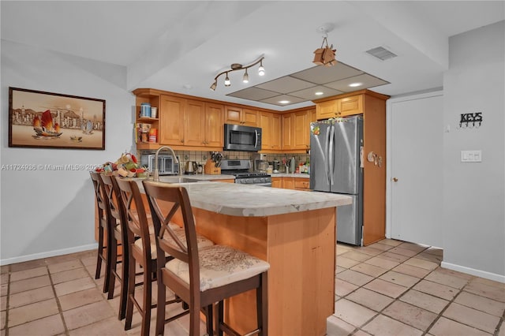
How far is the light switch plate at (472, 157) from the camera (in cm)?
290.7
